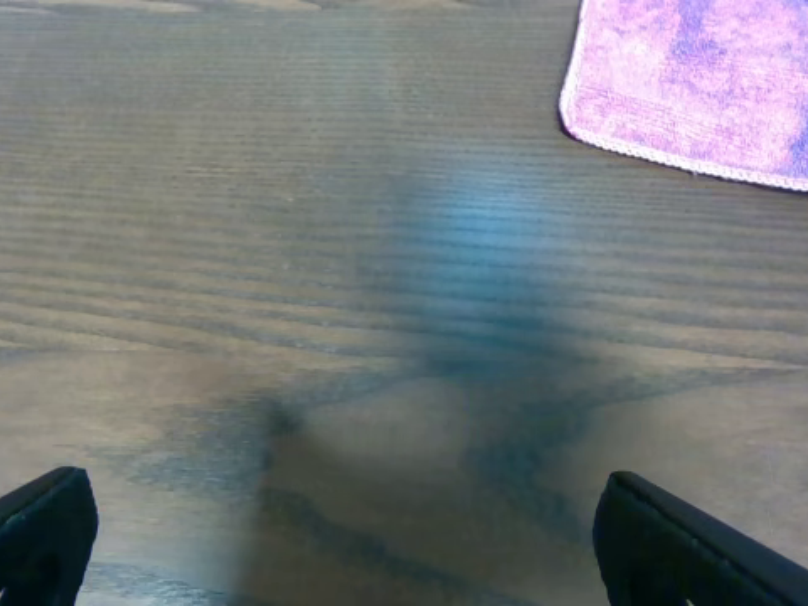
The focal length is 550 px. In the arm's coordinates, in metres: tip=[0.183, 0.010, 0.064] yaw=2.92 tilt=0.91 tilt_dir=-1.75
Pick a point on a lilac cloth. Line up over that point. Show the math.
Lilac cloth: at (717, 86)
Going straight down, the gripper lands at: (348, 529)
Offset right in the image ≈ 0.155 m
Offset up in the image ≈ 0.170 m
Image right, in the arm's axes = (cos(yaw), sin(yaw)) = (cos(2.92), sin(2.92)) = (-0.976, 0.220)
Image up, in the arm's axes = (-sin(yaw), cos(yaw)) = (-0.220, -0.976)
Move = offset right × image right + offset up × image up = 0.155 × (-0.976, 0.220) + 0.170 × (-0.220, -0.976) = (-0.189, -0.132) m
New position = tip + move = (0.183, 0.010) + (-0.189, -0.132) = (-0.006, -0.122) m
Length of the move = √((-0.189)² + (-0.132)²) = 0.231 m
Lined up already (within 0.02 m)? 0.231 ≥ 0.02, so no
